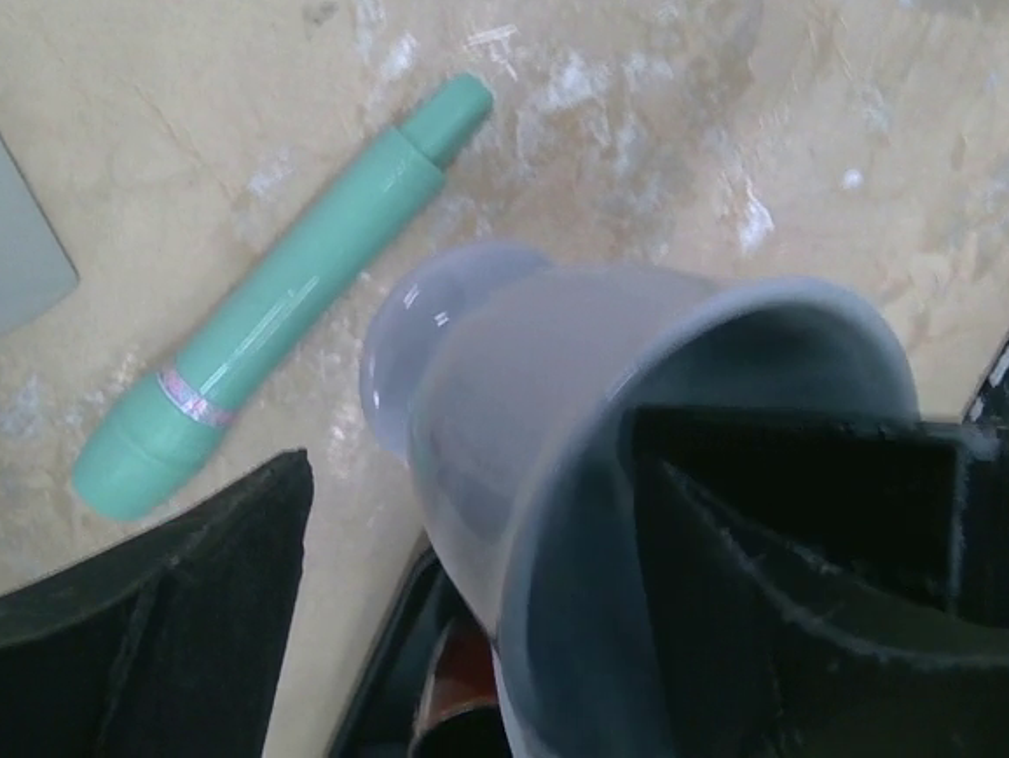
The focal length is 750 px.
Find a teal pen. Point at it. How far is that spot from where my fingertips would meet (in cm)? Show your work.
Where the fingertips would meet: at (472, 468), depth ≈ 14.8 cm
Teal pen: at (154, 442), depth ≈ 30.0 cm
Forward = object depth − fingertip depth = 30.0 − 14.8 = 15.2 cm
Right of the fingertips ≈ -13.6 cm
Down from the fingertips ≈ 1.5 cm
Distance = √(forward² + right² + down²) = √(15.2² + (-13.6)² + 1.5²) = 20.5 cm
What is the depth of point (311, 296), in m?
0.30
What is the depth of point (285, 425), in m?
0.35
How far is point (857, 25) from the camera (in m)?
0.31
